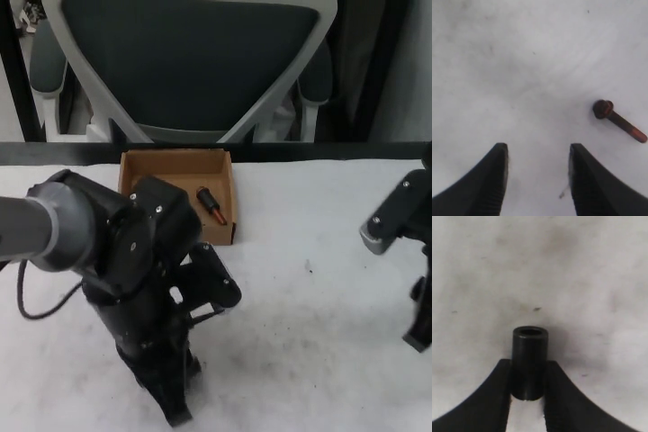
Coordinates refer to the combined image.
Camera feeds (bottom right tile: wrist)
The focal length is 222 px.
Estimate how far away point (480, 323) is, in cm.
12.5
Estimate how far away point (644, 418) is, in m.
0.137
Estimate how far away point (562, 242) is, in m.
0.120
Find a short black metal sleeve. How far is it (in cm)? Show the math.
Pixel: (531, 346)
Edges: (526, 400), (531, 326)
Apparent size = sqrt((531 - 526)^2 + (400 - 326)^2) = 74 px
True size: about 3.6 cm
Depth = focal length * true size / apparent size = 222 * 3.6 / 74 = 10.8 cm
